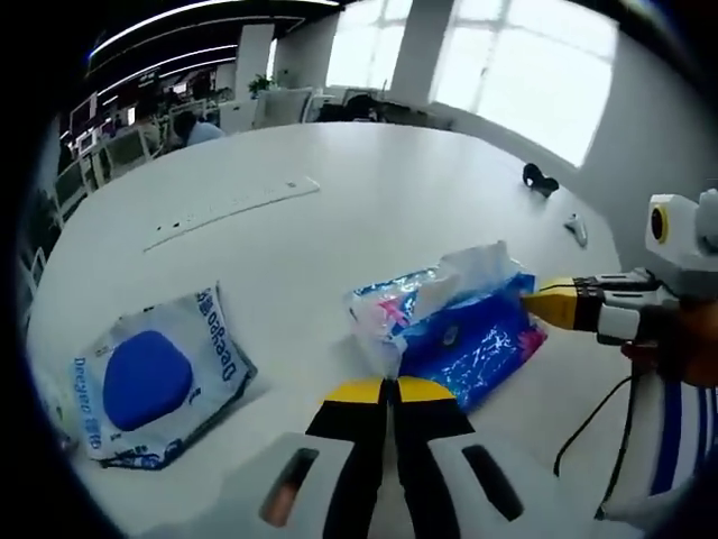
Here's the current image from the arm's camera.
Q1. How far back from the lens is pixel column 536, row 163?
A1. Roughly 64.2 in.

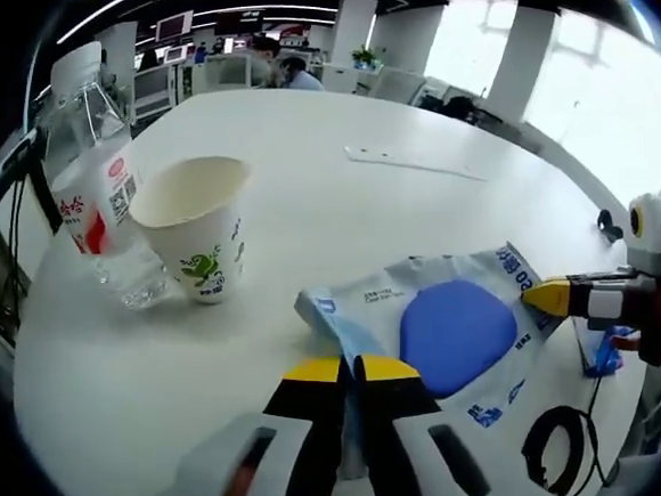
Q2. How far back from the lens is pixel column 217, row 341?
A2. Roughly 5.5 in.

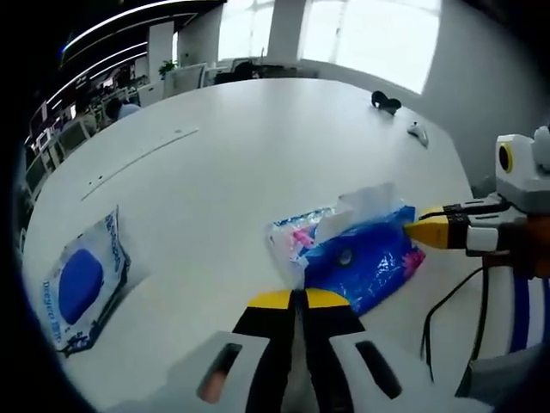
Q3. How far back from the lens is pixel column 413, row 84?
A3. Roughly 50.8 in.

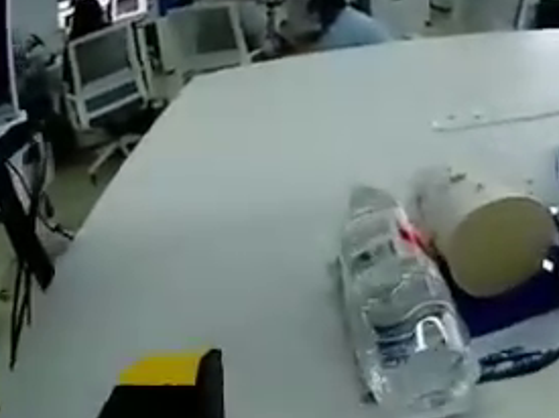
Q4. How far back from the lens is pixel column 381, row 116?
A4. Roughly 22.3 in.

